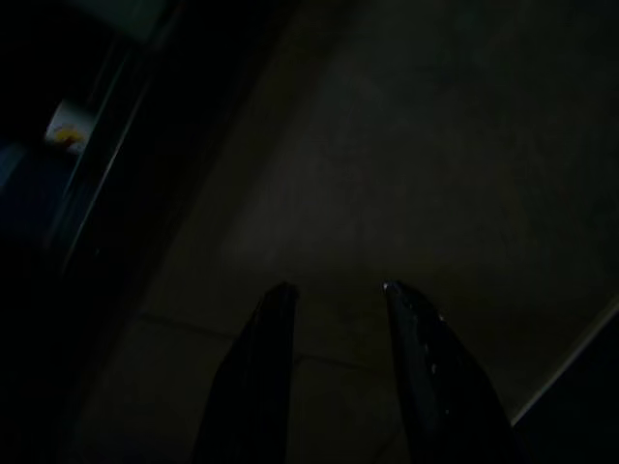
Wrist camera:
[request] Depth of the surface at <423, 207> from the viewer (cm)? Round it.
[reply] About 44 cm.
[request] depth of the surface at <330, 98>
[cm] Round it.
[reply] Somewhere near 35 cm.
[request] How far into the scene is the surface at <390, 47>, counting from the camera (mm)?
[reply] Maybe 352 mm.
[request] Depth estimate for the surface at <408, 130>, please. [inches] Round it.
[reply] Somewhere near 15 in.
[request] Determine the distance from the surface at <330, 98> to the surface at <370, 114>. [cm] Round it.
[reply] I get 4 cm.
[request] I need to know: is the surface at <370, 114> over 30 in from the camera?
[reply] No.
